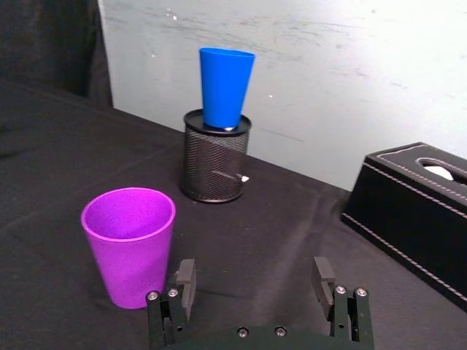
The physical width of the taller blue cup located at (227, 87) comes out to 0.052 m.
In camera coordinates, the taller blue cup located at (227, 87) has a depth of 0.310 m.
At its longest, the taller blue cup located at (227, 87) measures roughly 0.097 m.
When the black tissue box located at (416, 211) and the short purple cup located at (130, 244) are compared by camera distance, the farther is the black tissue box.
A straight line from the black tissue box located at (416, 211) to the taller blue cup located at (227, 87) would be 0.235 m long.
